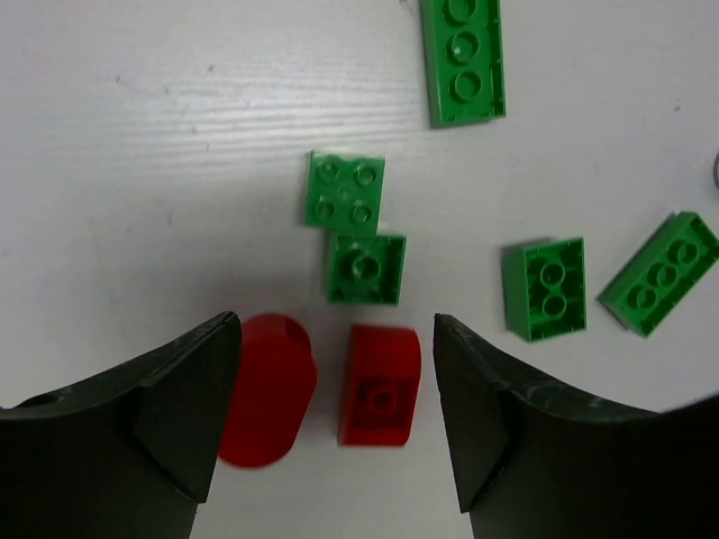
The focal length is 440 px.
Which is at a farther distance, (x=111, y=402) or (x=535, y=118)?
(x=535, y=118)

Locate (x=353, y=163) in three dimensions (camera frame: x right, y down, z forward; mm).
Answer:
(1, -45, 180)

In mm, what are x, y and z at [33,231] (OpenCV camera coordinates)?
(-135, -18, 185)

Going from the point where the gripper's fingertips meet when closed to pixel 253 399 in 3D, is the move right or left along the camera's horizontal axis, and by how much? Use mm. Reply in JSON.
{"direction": "left", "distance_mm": 35}

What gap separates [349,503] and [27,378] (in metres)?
0.171

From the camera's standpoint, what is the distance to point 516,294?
21.5 cm

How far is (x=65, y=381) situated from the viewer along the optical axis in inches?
7.90

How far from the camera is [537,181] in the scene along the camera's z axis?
0.719 feet

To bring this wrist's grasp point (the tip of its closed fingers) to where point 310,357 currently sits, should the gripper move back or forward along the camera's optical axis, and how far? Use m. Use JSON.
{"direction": "forward", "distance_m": 0.036}

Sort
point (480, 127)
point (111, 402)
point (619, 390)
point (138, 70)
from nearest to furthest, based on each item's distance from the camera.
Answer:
point (111, 402), point (138, 70), point (480, 127), point (619, 390)

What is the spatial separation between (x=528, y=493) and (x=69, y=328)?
20.0cm

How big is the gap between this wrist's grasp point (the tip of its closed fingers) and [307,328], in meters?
0.068

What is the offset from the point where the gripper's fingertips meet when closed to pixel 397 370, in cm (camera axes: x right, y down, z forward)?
(2.7, 2.8, 5.4)

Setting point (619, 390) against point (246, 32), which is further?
point (619, 390)

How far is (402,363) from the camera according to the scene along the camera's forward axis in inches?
8.04

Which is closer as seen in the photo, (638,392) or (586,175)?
(586,175)

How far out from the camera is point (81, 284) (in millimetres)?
193

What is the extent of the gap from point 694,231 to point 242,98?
0.240m

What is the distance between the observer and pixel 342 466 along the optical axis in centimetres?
23.5

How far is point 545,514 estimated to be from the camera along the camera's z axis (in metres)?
0.067

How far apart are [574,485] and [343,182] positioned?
145mm

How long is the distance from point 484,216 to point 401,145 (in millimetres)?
55

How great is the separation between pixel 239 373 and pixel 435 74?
0.496 feet

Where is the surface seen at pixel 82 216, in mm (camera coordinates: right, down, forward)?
(-115, -25, 187)

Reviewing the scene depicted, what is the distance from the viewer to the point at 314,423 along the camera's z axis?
0.744ft

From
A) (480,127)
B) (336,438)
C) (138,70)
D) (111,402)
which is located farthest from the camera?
(336,438)

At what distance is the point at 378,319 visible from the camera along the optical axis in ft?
0.723
